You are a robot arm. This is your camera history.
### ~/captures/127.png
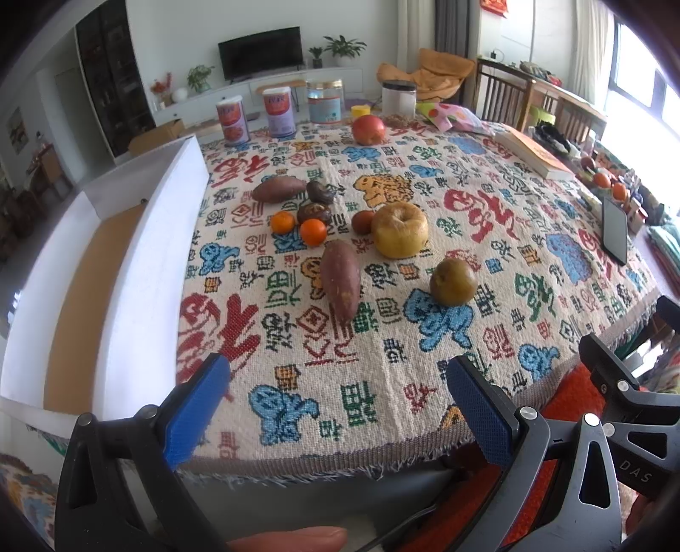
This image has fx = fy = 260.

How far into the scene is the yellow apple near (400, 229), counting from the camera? 258 millimetres
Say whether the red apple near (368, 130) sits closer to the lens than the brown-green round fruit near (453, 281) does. No
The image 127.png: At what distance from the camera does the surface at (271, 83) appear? 2101 millimetres
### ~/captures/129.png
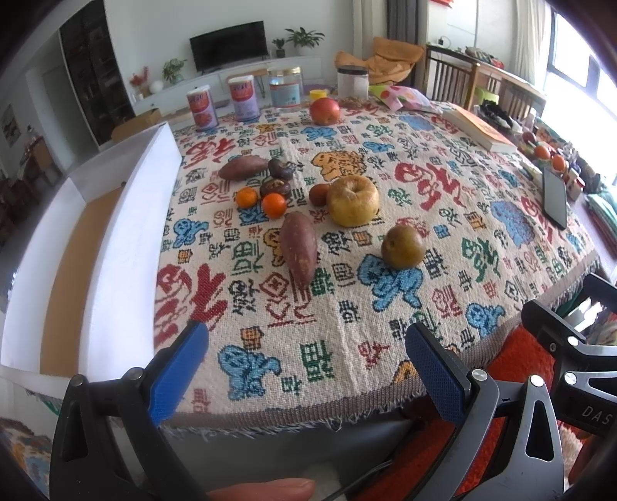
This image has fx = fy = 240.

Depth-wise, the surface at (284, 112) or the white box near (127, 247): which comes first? The white box near (127, 247)
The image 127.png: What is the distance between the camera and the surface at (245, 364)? 229 millimetres
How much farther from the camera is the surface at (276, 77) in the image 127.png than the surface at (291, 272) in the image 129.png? 1817 millimetres
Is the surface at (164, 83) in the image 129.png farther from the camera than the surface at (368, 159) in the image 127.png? Yes
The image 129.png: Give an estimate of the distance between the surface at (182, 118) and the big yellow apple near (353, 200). 2675 millimetres
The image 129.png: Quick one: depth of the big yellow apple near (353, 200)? 255 millimetres
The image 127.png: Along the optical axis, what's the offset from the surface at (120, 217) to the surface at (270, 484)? -224 millimetres
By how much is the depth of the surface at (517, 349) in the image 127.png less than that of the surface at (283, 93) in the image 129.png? 284 millimetres
